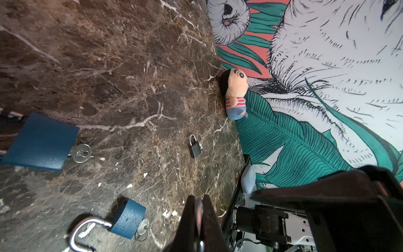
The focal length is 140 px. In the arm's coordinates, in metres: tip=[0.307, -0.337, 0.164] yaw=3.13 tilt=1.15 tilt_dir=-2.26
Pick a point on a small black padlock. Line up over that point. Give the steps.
Small black padlock: at (195, 148)
Spot straight below the gripper: (97, 190)
Error right in the image ≈ 0.185 m
Error up in the image ≈ 0.069 m
Image right, in the arm's axes = (cos(yaw), sin(yaw)) = (cos(3.13), sin(3.13)) = (-1.000, 0.012)
Image up, in the arm's axes = (-sin(yaw), cos(yaw)) = (-0.012, -1.000)
Move = error right × image right + error up × image up = 0.185 × (-1.000, 0.012) + 0.069 × (-0.012, -1.000) = (-0.186, -0.067) m
Target = tip + move = (0.307, -0.337) + (-0.186, -0.067) = (0.121, -0.404) m
Distance to move = √((-0.186)² + (-0.067)²) = 0.198 m
Lined up already (within 0.02 m)? 0.198 ≥ 0.02, so no
